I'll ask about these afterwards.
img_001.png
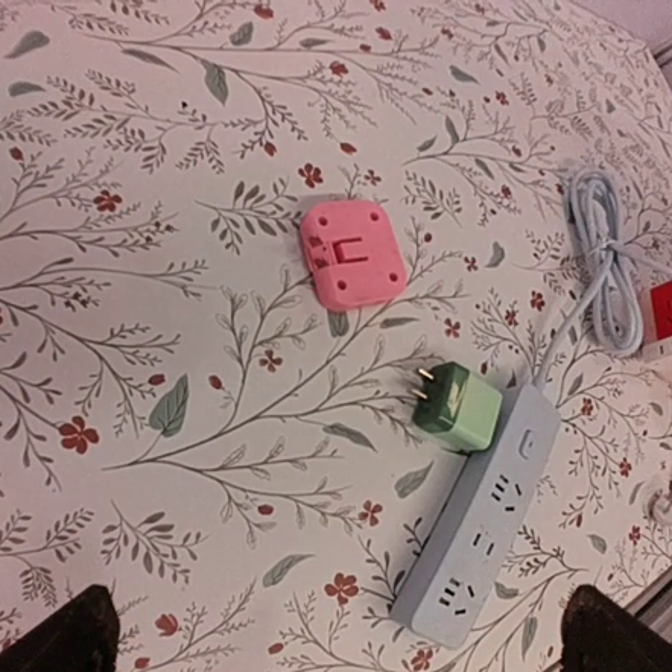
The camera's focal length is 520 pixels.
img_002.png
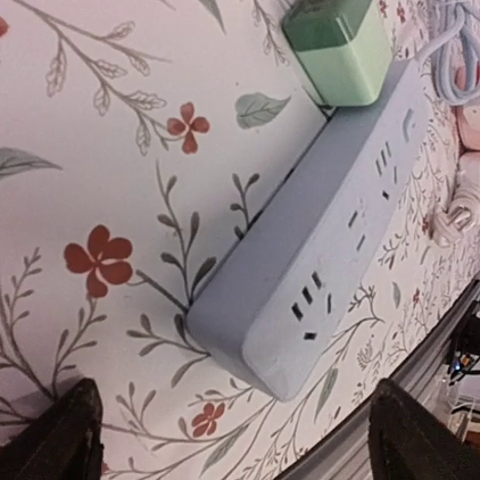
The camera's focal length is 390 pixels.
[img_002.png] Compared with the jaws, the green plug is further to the right in the image.
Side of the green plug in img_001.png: right.
